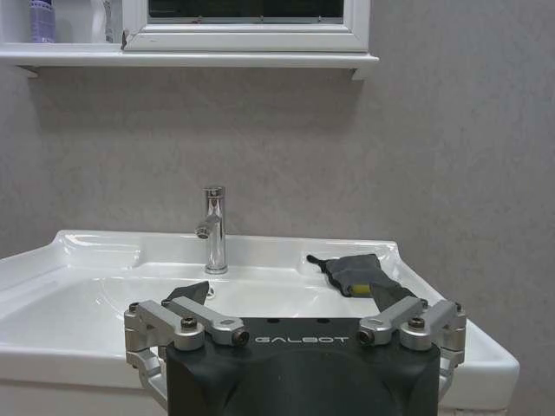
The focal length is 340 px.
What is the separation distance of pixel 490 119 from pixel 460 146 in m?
0.086

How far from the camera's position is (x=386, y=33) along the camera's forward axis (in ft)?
2.438

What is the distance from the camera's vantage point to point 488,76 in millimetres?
744

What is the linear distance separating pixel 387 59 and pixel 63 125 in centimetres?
77.0

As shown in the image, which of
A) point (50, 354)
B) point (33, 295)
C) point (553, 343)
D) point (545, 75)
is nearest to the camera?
point (50, 354)

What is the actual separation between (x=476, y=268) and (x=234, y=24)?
761 millimetres

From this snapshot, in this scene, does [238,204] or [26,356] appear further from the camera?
[238,204]

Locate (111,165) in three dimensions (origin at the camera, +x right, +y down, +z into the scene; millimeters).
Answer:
(-389, -108, 811)

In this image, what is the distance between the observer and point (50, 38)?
721 mm

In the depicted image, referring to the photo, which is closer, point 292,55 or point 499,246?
point 292,55

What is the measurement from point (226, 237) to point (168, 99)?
35.1 cm

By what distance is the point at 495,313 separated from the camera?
2.636 feet

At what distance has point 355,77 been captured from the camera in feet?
2.446

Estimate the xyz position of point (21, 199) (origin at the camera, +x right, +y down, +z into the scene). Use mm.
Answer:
(-627, -25, 834)

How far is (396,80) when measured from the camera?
2.475ft

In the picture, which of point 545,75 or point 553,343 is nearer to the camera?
point 545,75

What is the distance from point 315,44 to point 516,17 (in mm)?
464

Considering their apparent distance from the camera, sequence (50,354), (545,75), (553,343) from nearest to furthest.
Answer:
1. (50,354)
2. (545,75)
3. (553,343)

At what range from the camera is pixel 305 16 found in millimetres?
677

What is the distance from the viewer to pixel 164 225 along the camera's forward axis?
2.695ft

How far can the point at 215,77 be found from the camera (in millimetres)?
773

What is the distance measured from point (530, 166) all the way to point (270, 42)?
0.640 m

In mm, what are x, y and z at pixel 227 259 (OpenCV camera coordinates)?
(-106, 115, 789)
